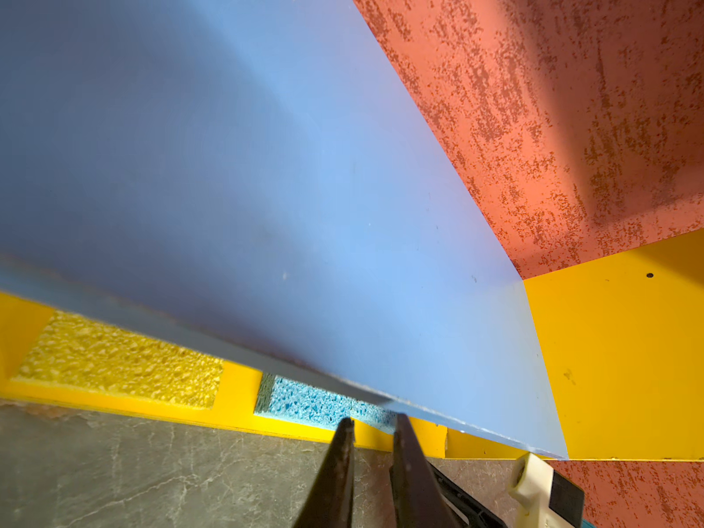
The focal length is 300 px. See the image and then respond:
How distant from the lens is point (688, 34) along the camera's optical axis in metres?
0.212

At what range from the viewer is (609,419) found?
28.0cm

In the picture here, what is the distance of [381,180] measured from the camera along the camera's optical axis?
0.140 metres

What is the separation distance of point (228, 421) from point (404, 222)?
0.157m

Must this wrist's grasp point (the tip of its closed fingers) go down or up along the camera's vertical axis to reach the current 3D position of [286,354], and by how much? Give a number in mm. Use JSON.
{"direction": "up", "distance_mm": 31}

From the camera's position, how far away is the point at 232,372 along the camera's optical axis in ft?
0.639

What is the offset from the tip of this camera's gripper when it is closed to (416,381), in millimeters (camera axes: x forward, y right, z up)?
(14, 17, 9)

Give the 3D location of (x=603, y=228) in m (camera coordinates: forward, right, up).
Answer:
(0.368, 0.334, 0.044)

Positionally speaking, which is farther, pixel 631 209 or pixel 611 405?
pixel 631 209

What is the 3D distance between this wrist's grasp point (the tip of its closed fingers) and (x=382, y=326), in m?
0.031

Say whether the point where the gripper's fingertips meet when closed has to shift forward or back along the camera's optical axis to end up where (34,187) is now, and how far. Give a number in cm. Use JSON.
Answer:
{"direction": "back", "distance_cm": 4.9}

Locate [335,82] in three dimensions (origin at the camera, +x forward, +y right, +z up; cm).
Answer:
(13.4, -0.7, 7.6)

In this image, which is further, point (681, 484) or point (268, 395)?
point (681, 484)

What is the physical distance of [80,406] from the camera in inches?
5.93

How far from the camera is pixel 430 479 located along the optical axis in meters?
0.067

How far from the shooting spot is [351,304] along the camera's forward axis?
94 millimetres

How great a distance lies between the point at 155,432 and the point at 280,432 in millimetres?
79

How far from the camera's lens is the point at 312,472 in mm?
231

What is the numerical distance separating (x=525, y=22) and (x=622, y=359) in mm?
320

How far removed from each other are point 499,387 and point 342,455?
147 millimetres

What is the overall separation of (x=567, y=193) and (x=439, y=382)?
13.12 inches

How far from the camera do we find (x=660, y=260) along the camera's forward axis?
30.3 cm

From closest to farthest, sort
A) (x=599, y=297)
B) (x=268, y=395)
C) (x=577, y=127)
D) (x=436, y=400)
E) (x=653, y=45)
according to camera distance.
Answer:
(x=436, y=400) < (x=268, y=395) < (x=653, y=45) < (x=577, y=127) < (x=599, y=297)

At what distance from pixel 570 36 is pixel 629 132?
0.120 metres

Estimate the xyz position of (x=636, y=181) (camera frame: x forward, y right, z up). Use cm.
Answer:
(31.1, 32.2, 8.7)

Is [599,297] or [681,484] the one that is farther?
[681,484]

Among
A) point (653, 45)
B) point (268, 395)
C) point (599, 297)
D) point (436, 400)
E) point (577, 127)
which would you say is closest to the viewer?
point (436, 400)
